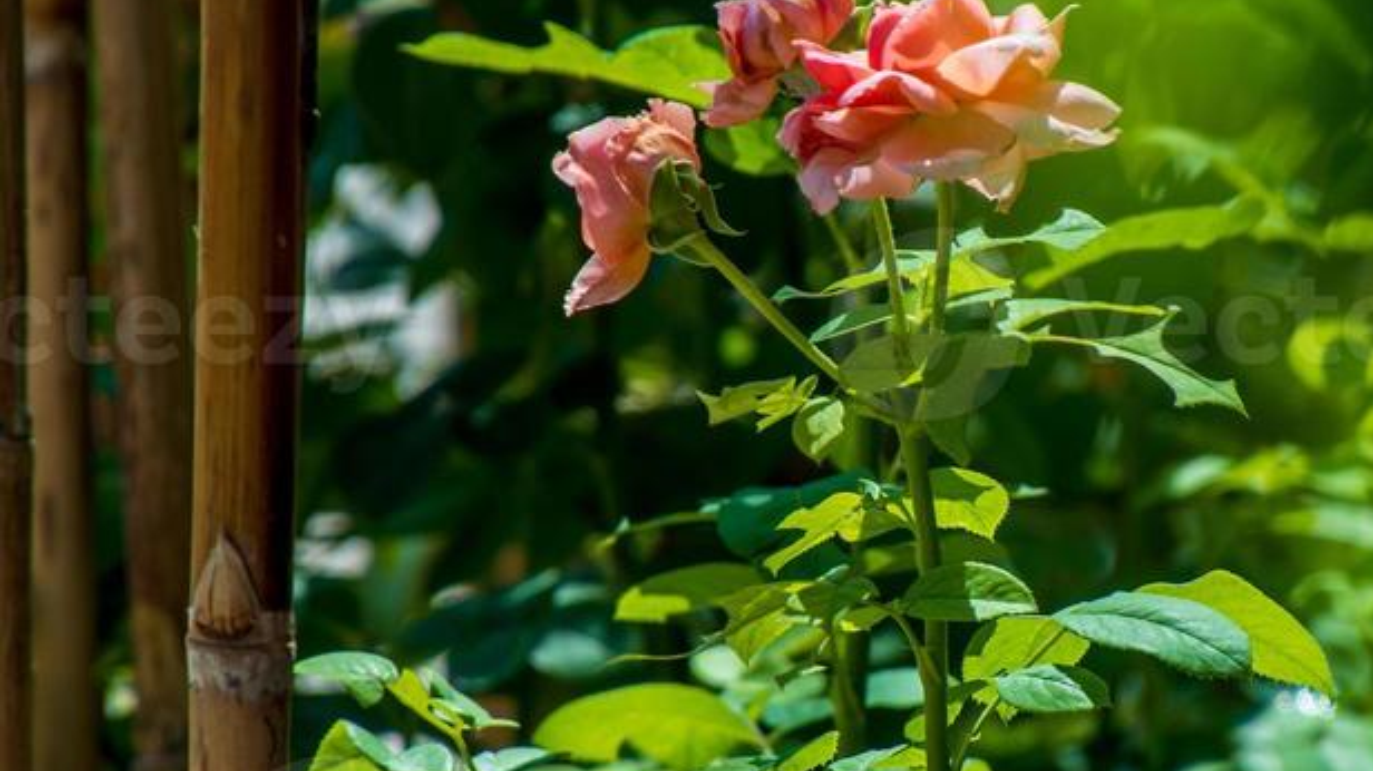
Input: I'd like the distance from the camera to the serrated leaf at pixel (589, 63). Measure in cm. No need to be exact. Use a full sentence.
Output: The serrated leaf at pixel (589, 63) has a depth from the camera of 100 centimeters.
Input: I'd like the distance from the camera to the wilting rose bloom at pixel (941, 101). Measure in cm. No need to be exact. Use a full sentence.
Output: The wilting rose bloom at pixel (941, 101) has a depth from the camera of 81 centimeters.
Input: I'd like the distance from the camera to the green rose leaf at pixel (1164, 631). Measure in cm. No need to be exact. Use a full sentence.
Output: The green rose leaf at pixel (1164, 631) has a depth from the camera of 85 centimeters.
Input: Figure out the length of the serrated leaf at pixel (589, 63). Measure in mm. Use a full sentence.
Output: The physical length of the serrated leaf at pixel (589, 63) comes to roughly 96 millimeters.
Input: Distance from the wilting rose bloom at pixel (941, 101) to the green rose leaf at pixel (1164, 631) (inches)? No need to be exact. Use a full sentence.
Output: The distance from the green rose leaf at pixel (1164, 631) to the wilting rose bloom at pixel (941, 101) is 6 inches.
